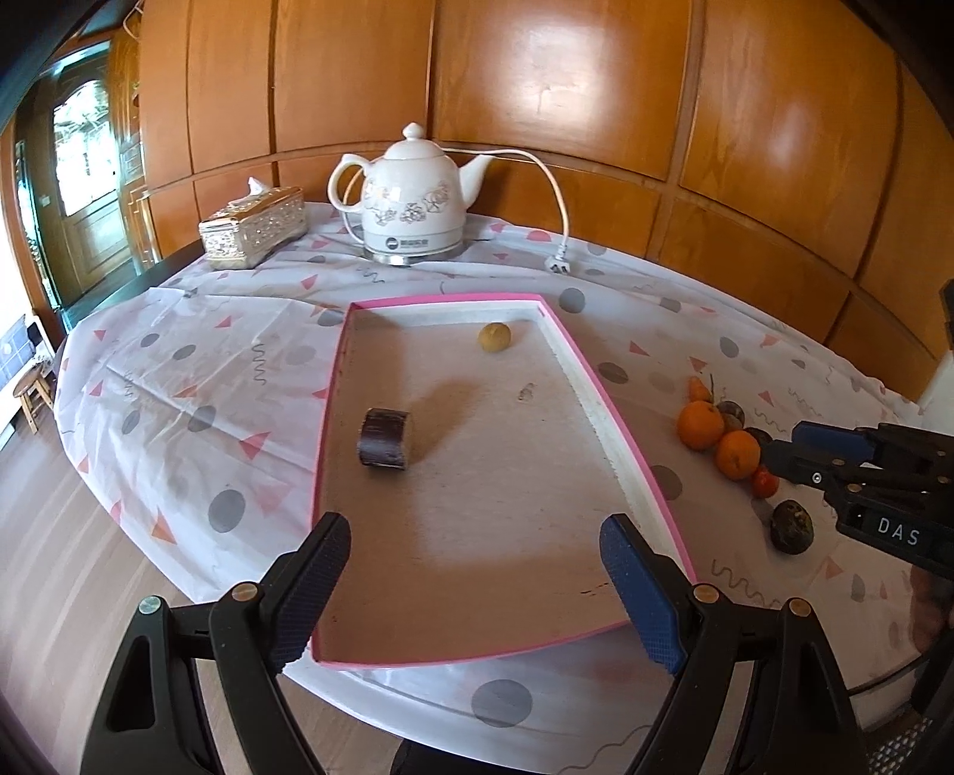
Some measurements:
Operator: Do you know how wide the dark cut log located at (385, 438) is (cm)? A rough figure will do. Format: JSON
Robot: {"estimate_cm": 3}
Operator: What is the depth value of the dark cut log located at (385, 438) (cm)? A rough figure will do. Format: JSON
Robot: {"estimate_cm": 21}
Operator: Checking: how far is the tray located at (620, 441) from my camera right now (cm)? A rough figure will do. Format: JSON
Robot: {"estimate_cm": 23}
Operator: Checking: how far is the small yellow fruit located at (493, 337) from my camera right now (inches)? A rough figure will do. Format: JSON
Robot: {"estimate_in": 12}
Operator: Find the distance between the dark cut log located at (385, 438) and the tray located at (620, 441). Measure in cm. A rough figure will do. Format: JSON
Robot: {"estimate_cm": 15}
